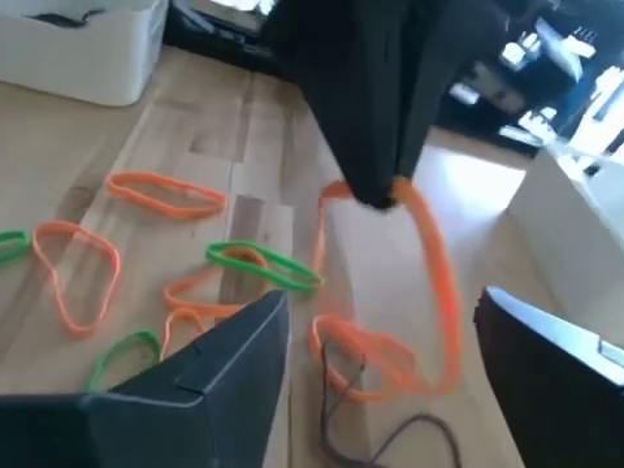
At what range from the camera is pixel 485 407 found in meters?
0.253

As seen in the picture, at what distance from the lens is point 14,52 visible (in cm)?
31.6

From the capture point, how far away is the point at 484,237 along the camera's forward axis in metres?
0.388

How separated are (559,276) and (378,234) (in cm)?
16.3

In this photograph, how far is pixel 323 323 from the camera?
0.262 m

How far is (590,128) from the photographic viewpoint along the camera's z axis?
3153 millimetres

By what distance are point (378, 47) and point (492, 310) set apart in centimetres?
8.0

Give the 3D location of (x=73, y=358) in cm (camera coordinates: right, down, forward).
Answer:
(-11.2, 5.9, 20.8)

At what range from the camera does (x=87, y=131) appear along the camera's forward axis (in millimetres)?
325

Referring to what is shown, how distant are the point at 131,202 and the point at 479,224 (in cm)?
30.5

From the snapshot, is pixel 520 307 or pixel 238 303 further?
pixel 238 303

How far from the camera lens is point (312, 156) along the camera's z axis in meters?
0.396

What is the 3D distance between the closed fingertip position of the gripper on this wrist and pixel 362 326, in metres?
0.168

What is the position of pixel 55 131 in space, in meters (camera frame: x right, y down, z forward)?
(-0.182, -0.073, 0.314)

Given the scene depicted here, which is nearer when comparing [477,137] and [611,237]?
[611,237]

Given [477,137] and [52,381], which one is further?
[477,137]

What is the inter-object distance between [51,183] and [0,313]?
9.7 centimetres

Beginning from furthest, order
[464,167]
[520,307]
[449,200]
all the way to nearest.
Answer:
1. [464,167]
2. [449,200]
3. [520,307]

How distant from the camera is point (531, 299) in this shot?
0.343 metres

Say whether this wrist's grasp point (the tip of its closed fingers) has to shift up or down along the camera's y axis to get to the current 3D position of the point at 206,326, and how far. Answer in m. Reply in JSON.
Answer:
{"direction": "down", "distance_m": 0.033}

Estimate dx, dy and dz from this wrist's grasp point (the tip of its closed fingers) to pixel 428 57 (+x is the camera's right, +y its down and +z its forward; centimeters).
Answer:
(1.7, -7.5, 2.3)

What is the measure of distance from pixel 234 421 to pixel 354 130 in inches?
3.41

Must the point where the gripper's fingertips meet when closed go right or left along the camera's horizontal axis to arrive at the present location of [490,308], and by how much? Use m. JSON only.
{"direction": "right", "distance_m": 0.021}

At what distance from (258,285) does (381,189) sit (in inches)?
6.62

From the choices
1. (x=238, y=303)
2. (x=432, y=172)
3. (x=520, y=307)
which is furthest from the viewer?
(x=432, y=172)

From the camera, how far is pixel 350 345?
0.847ft

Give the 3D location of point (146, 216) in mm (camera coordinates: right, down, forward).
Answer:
(-107, -11, 283)
